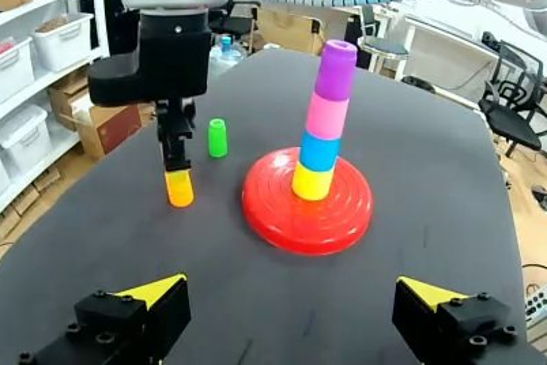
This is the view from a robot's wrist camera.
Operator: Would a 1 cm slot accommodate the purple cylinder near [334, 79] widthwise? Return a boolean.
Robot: False
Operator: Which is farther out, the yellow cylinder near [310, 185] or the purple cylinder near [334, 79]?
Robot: The yellow cylinder
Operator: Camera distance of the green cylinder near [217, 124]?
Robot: Approximately 42 cm
